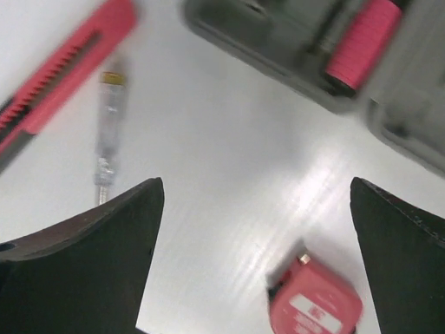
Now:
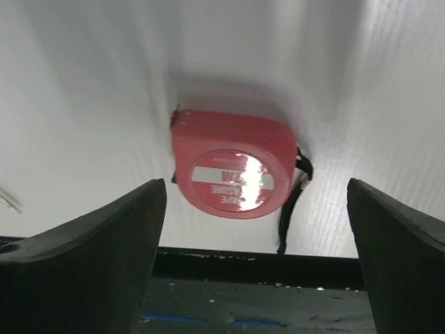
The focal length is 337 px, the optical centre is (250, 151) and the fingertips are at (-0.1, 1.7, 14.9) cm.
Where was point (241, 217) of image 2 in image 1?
out of view
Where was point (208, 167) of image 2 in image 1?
[307, 298]
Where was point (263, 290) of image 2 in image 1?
out of view
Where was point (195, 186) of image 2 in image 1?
[287, 308]
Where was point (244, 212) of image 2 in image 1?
out of view
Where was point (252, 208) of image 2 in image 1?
out of view
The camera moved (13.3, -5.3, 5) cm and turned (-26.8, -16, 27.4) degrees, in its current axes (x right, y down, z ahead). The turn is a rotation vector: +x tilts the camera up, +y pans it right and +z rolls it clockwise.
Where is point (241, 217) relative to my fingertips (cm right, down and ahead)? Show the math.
Same point in image 1: out of view, so can't triangulate
Estimated depth ≈ 17.9 cm
Right of the camera = (x - centre x) * depth / focal length = (241 - 250) * 17.9 / 337 = -0.5 cm
Down from the camera = (y - centre y) * depth / focal length = (217 - 151) * 17.9 / 337 = 3.5 cm
From the fingertips = (right, down, depth) - fingertips = (-0.5, 3.5, 17.9) - (-0.1, 1.7, 14.9) = (-0.4, 1.8, 3.0) cm
Would the fingertips close on that exact spot? no
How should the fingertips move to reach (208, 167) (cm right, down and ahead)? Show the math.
Same point in image 1: (307, 298)
Lens distortion: small
Without the rotation = (307, 298) rotated by (26.8, 16, -27.4) degrees = (430, 76)
Parallax in x = 430 - 208 = 222 px
Pixels from centre = 430 - 250 = 180 px
Depth = (focal length * move right - pixels from centre * move ahead) / parallax = (337 * 13.3 - 180 * 5) / 222 = (4482.1 - 900) / 222 = 3582.1 / 222 = 16.1 cm
Right of the camera = (x - centre x) * depth / focal length = (208 - 250) * 16.1 / 337 = -2.0 cm
Down from the camera = (y - centre y) * depth / focal length = (167 - 151) * 16.1 / 337 = 0.8 cm
From the fingertips = (right, down, depth) - fingertips = (-2.0, 0.8, 16.1) - (-0.1, 1.7, 14.9) = (-1.9, -0.9, 1.2) cm
Would the fingertips close on that exact spot? maybe
